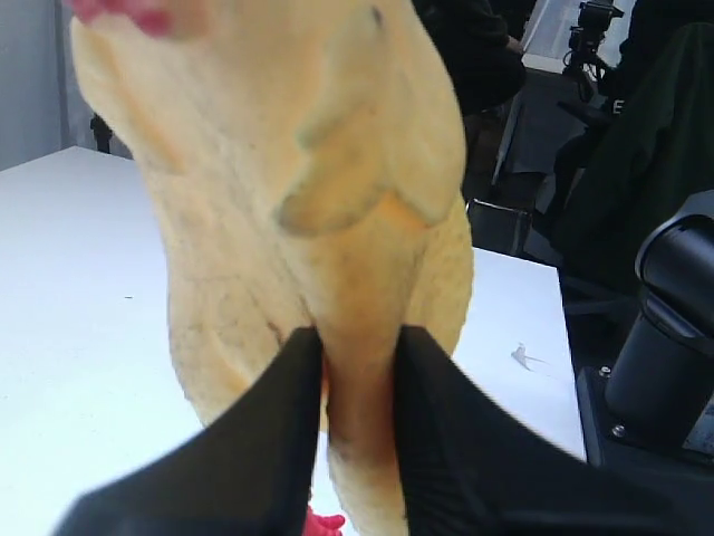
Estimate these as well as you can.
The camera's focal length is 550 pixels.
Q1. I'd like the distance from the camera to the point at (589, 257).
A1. 1.512 meters

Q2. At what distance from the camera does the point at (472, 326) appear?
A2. 0.536 meters

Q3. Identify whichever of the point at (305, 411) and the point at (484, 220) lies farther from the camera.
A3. the point at (484, 220)

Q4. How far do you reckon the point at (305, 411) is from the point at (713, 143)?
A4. 1.429 meters

